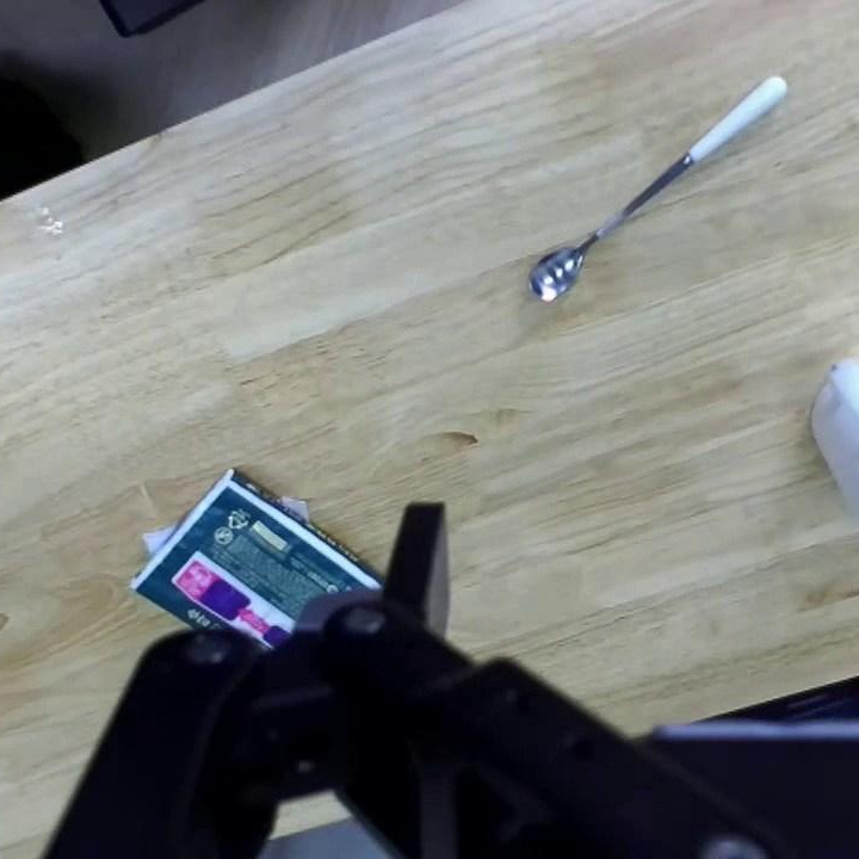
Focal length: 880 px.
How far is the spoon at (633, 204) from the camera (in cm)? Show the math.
Actual span ≈ 17.5 cm
Endpoints: (534, 293), (777, 76)
Span in the image = √((777 - 534)² + (293 - 76)²) = 326 px
Depth = focal length · actual span / span in the image = 880 · 17.5 / 326 = 47.2 cm
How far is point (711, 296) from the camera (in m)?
0.525
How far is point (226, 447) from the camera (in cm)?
57.4
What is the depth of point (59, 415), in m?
0.568
